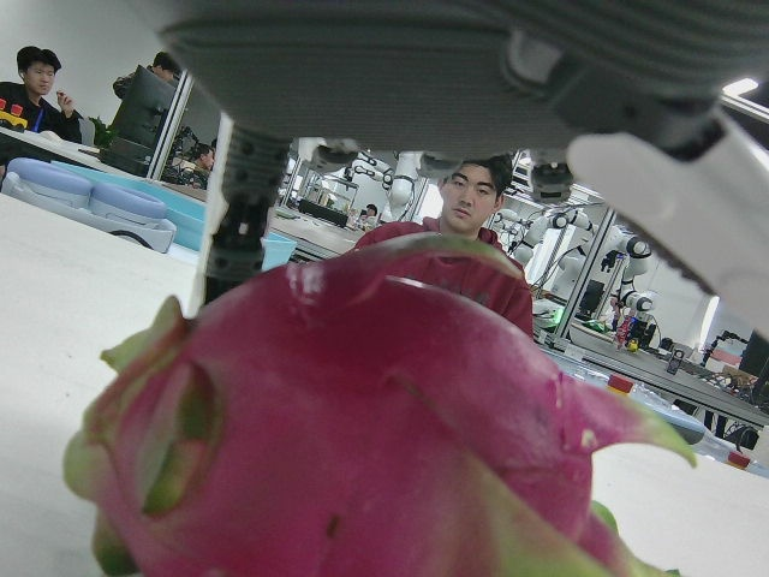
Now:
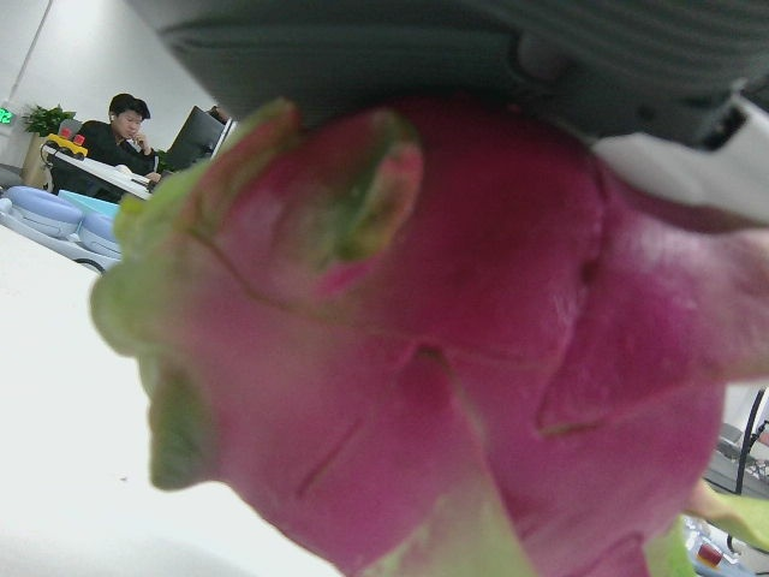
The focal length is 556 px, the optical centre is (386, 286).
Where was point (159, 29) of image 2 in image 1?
moved
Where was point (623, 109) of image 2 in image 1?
on the gripper
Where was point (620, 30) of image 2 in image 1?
on the gripper
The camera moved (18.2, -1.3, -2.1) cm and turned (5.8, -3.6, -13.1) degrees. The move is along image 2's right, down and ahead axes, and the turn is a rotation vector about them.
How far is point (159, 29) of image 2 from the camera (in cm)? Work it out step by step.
Same point in image 1: it moved, so can't triangulate
Estimated depth ≈ 8.3 cm
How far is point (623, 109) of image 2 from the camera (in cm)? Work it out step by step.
Same point in image 1: it moves with the camera, so can't triangulate
Estimated depth ≈ 7.7 cm
